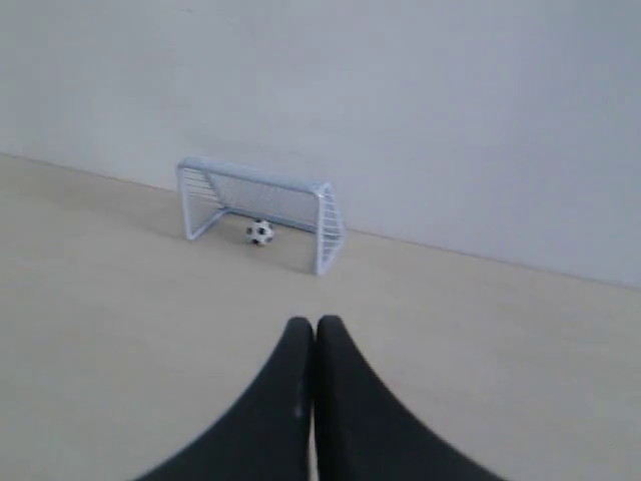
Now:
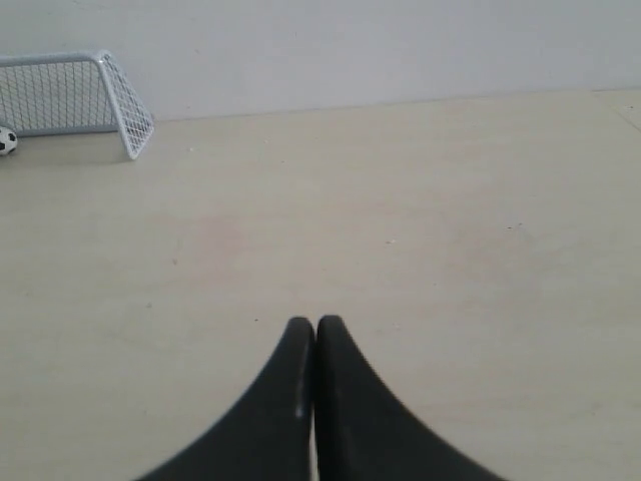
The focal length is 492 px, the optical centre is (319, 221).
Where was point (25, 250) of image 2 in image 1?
[217, 361]
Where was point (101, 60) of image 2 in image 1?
[321, 195]
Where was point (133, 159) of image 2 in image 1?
[319, 275]
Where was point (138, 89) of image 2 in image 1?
[340, 204]
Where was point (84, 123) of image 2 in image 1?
[286, 222]
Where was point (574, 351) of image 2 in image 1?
out of view
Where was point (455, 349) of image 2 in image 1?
out of view
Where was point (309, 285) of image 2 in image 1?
out of view
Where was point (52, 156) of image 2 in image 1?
[254, 249]
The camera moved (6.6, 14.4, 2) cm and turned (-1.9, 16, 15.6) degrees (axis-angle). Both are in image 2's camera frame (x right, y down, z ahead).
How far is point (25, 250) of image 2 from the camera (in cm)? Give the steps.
Match in image 1: (217, 361)
Lens distortion: small
With the camera's turn undone = (217, 361) rotated by (1.9, -16, -15.6) degrees = (109, 399)
Disparity in y = 399 - 250 = 149 px
Pixels from centre = 399 - 221 = 178 px
Depth = (focal length * move down - pixels from centre * move ahead) / disparity = (492 * 14.4 - 178 * 2) / 149 = (7084.8 - 356) / 149 = 6728.8 / 149 = 45.2 cm
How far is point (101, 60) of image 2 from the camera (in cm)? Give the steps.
Match in image 1: (321, 195)
Lens distortion: small
With the camera's turn undone = (321, 195) rotated by (1.9, -16, -15.6) degrees = (172, 197)
Disparity in y = 197 - 60 = 137 px
Pixels from centre = 197 - 221 = -24 px
Depth = (focal length * move down - pixels from centre * move ahead) / disparity = (492 * 14.4 - (-24) * 2) / 137 = (7084.8 - (-48)) / 137 = 7132.8 / 137 = 52.1 cm
